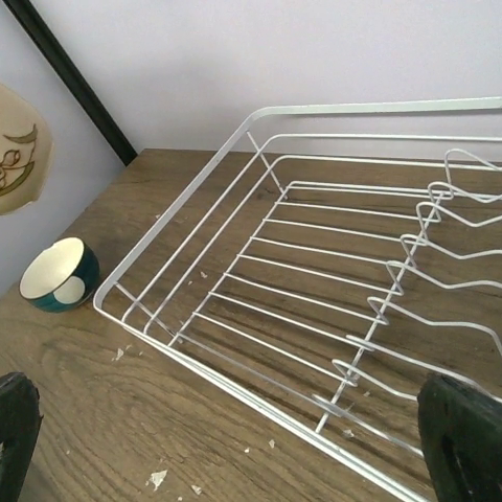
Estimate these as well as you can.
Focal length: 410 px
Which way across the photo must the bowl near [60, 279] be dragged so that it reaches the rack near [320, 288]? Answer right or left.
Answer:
right
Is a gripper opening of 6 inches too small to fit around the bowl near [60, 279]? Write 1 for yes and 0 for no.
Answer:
0
